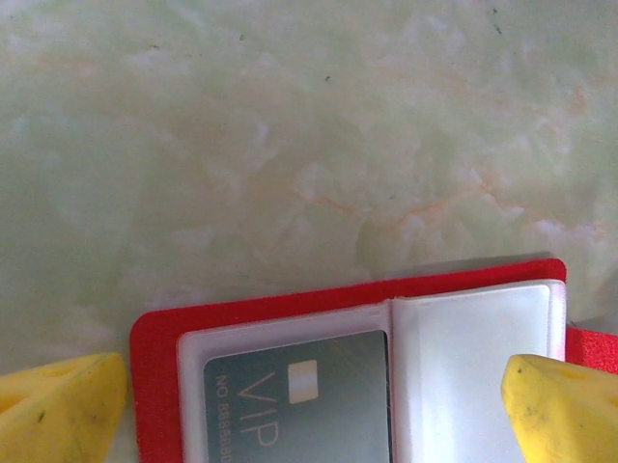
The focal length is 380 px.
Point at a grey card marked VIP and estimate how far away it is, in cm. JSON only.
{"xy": [299, 405], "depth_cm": 10.9}
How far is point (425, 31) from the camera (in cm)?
13.4
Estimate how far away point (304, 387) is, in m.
0.110
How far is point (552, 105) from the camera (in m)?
0.157
